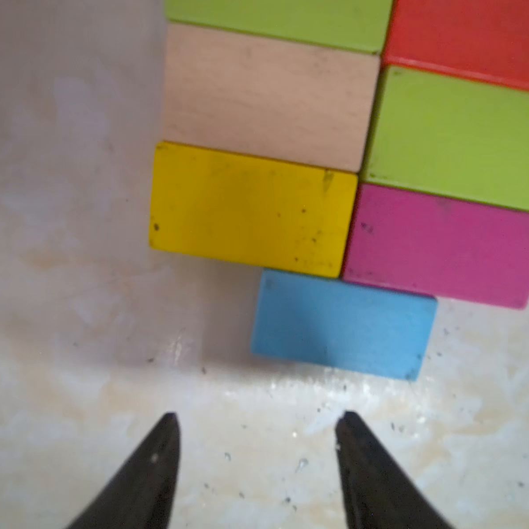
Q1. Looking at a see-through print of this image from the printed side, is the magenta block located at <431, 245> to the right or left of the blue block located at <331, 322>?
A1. right

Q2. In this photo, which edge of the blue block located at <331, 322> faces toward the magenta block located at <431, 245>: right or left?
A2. right

